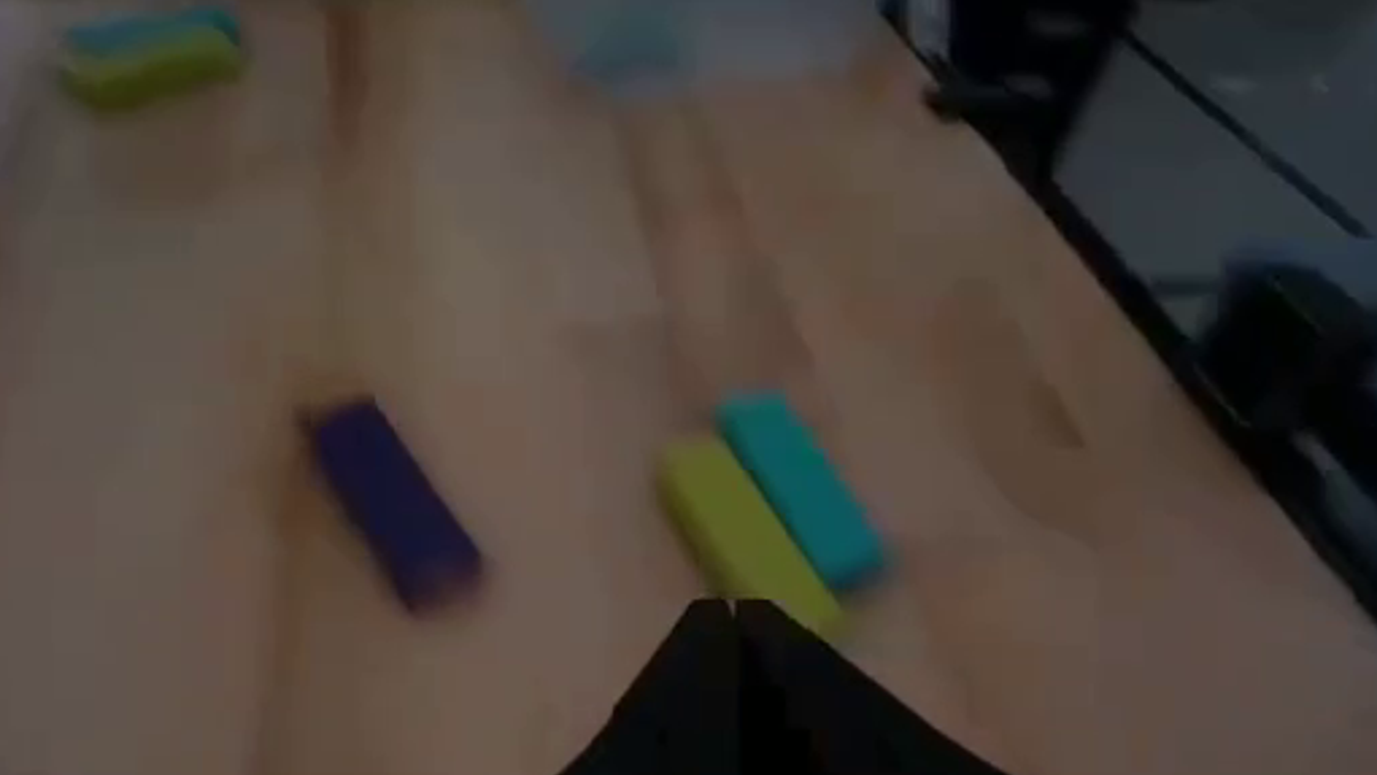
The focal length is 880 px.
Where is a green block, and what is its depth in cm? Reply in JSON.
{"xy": [719, 509], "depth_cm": 26.4}
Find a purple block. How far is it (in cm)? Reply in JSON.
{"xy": [400, 517], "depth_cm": 25.4}
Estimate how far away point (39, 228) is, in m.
0.344
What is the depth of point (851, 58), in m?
0.500
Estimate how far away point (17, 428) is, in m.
0.278
